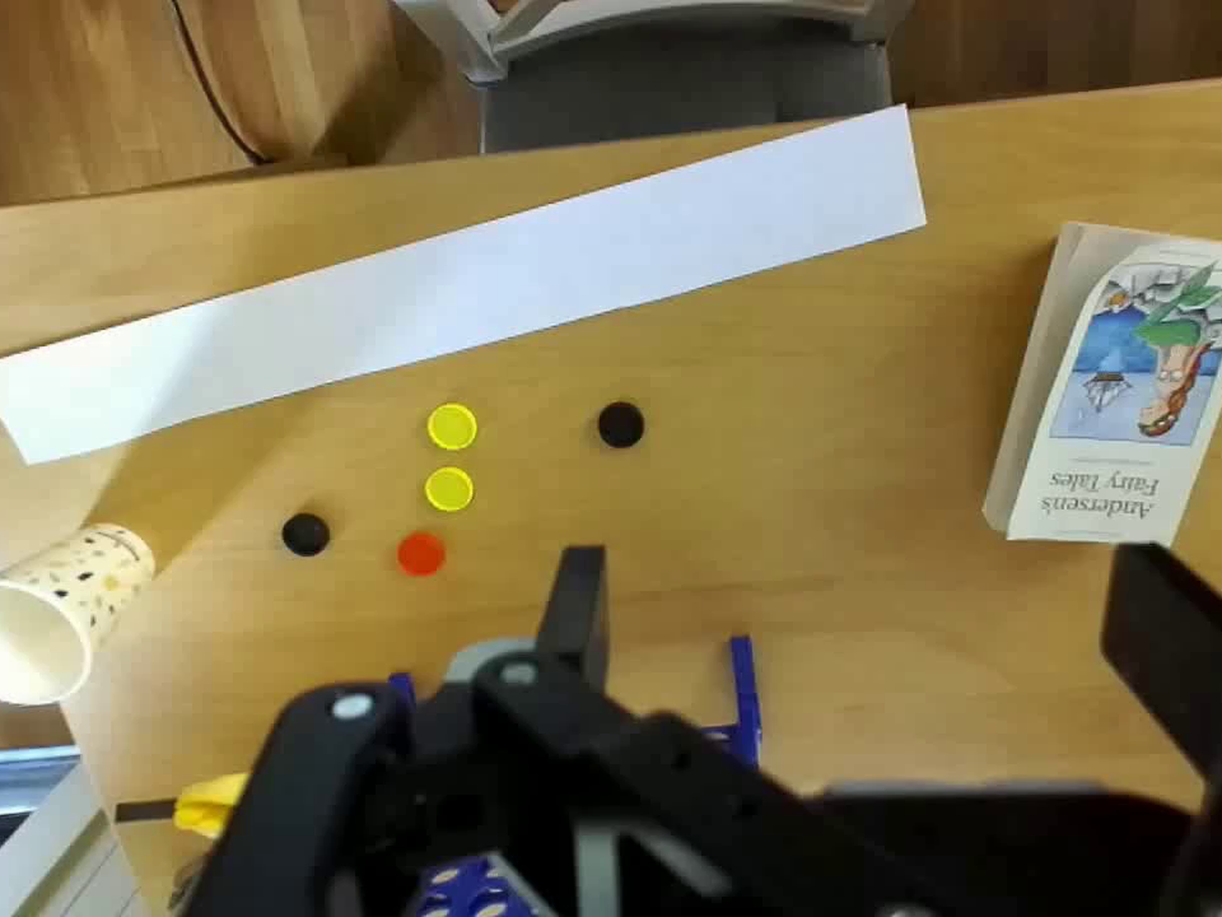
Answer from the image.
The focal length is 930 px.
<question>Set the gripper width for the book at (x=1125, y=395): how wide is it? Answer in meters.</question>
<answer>Looks like 0.127 m.</answer>
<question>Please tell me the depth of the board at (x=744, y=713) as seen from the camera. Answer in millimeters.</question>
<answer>Approximately 669 mm.</answer>
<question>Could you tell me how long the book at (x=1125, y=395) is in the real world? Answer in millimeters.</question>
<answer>Roughly 196 mm at its longest.</answer>
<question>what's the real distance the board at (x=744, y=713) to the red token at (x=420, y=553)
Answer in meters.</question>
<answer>Approximately 0.262 m.</answer>
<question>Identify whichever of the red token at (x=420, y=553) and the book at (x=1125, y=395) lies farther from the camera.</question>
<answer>The red token is deeper.</answer>
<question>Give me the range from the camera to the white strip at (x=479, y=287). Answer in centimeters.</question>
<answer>Close to 60.8 cm.</answer>
